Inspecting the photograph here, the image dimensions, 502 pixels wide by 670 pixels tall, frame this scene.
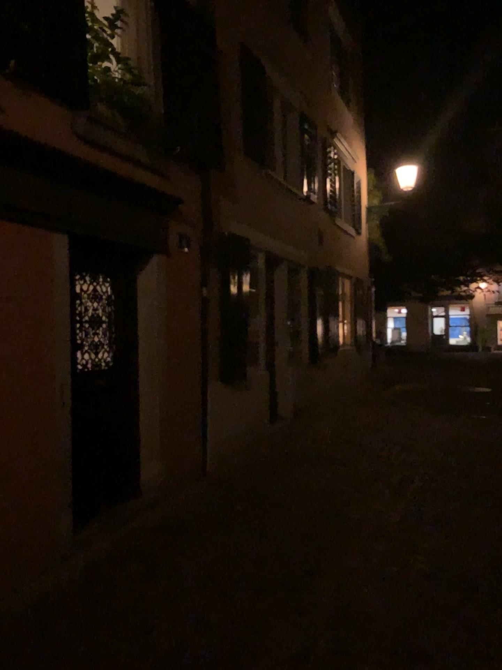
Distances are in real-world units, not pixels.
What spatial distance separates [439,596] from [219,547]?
55.6 inches

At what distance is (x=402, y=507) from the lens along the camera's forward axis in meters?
4.36

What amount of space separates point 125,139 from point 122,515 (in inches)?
109

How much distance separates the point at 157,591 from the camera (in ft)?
10.4

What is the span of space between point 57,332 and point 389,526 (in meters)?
2.65

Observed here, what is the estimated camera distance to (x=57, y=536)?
3.47 m

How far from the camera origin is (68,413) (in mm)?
3578

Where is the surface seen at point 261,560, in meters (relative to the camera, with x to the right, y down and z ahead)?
(0.07, 1.46, 3.54)

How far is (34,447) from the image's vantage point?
3.30 m

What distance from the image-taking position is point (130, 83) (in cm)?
411

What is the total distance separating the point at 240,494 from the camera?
15.5ft

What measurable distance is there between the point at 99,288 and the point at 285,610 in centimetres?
253

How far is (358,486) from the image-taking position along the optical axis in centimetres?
492

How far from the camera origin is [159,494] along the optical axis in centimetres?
466

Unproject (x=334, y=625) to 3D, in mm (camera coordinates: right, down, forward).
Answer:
(422, 1483, 2801)

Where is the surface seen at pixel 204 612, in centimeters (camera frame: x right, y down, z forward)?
(-24, 149, 295)
